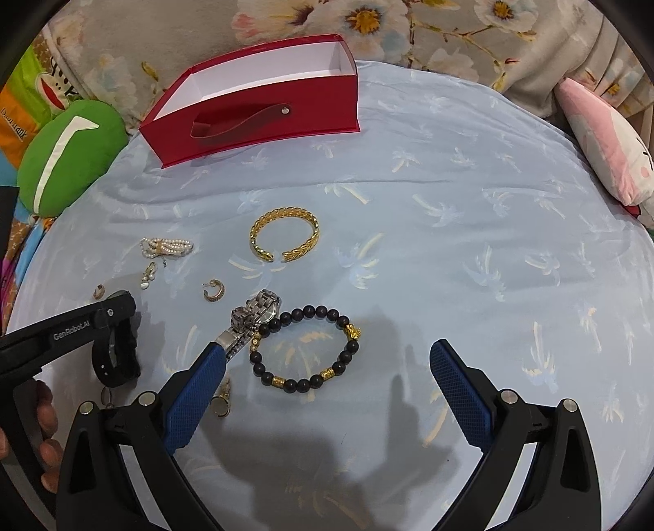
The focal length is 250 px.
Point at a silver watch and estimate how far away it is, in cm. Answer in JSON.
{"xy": [264, 306], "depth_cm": 17.0}
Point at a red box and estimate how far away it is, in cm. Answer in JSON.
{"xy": [291, 87], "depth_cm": 24.6}
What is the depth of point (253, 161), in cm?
29.1
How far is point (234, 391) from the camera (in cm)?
14.3
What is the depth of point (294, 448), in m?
0.12
